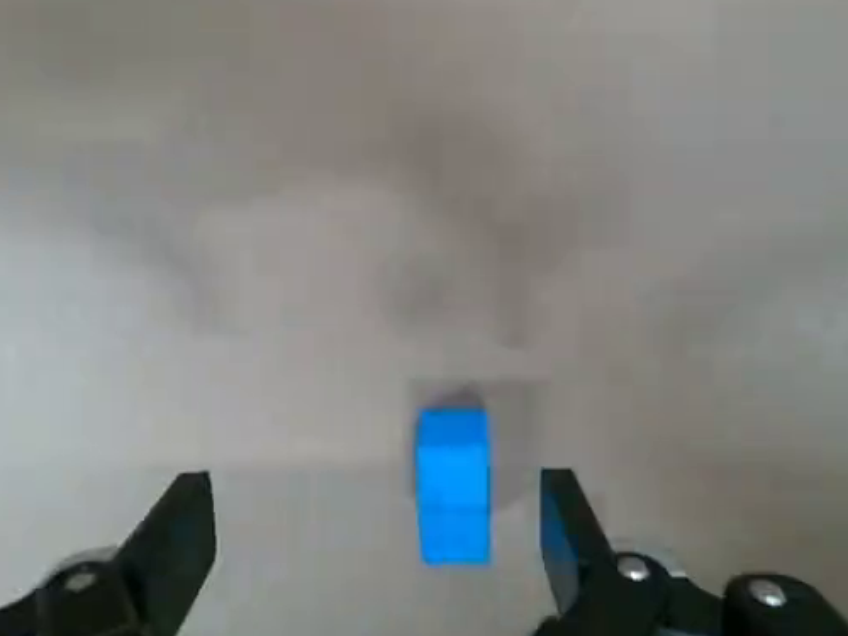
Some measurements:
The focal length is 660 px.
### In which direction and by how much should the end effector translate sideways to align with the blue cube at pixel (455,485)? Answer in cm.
right by 1.8

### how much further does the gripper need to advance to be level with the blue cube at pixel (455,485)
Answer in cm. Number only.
1.3

